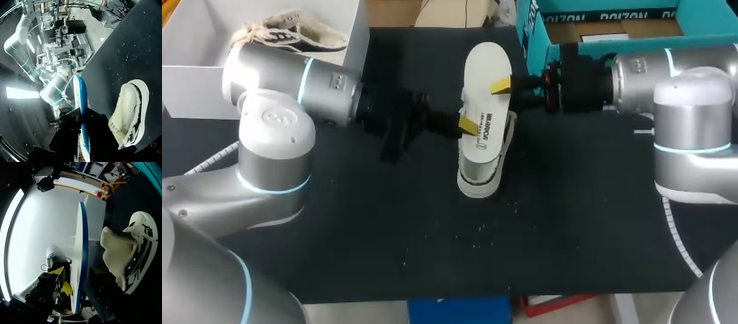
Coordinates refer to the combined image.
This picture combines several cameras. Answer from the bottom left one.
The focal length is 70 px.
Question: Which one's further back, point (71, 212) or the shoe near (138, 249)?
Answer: point (71, 212)

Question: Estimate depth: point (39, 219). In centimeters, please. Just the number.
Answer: 143.3

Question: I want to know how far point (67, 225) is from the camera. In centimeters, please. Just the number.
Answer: 160.8

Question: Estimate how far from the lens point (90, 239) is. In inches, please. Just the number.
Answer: 18.3

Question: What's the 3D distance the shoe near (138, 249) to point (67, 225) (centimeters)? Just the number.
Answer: 161.8

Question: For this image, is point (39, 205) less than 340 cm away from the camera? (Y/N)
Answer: Y.

